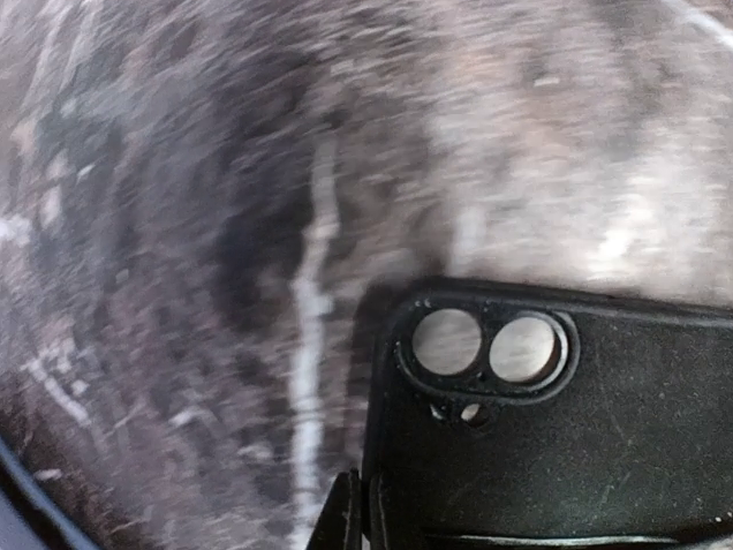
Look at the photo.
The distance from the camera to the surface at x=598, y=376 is 80 millimetres.
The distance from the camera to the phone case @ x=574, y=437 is 83 millimetres.
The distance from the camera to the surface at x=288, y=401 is 98 millimetres.
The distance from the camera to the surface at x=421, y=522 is 93 millimetres.
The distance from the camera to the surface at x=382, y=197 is 85 millimetres.
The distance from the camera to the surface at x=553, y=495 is 86 millimetres.
